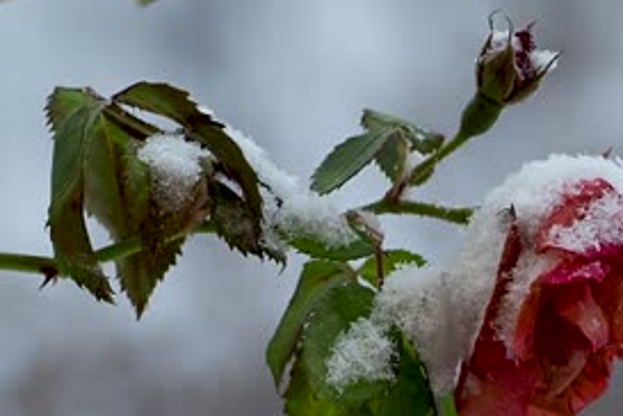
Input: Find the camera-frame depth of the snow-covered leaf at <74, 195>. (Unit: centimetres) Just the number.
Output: 43.3
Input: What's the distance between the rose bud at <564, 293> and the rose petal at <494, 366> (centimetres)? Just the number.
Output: 1.9
